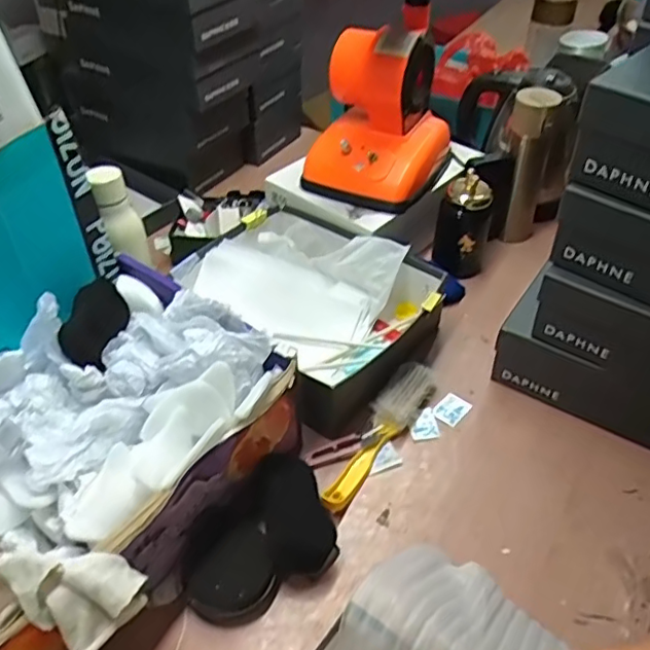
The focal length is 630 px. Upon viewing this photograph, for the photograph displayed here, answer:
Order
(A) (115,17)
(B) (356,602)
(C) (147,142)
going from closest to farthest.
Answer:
(B) (356,602)
(A) (115,17)
(C) (147,142)

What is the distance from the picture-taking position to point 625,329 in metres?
0.66

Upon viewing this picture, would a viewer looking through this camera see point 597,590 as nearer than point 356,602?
No

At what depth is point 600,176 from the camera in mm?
606

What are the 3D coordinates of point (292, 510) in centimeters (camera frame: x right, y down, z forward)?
(-3.4, 19.5, 65.7)

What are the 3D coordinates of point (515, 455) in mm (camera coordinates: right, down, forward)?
(224, 152, 734)

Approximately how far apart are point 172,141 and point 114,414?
1.986 ft

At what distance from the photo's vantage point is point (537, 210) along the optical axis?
105.8 cm

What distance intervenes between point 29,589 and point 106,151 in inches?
35.07

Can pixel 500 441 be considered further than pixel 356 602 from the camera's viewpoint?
Yes

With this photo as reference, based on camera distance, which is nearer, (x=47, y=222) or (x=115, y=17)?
(x=47, y=222)

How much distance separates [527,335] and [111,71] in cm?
78.6

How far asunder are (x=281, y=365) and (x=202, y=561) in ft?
0.68

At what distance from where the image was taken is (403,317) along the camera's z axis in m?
0.88

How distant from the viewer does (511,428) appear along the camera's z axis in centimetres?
76.4

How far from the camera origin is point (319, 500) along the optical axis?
671mm

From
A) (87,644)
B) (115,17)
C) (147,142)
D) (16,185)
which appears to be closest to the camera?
(87,644)

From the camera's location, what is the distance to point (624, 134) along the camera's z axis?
1.945 feet

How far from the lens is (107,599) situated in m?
0.49

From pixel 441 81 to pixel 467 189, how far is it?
13.38 inches

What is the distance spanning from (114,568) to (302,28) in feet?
3.00

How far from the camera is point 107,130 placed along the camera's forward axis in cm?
113.1

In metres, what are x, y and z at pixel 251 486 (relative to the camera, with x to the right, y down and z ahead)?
(-0.078, 0.171, 0.662)
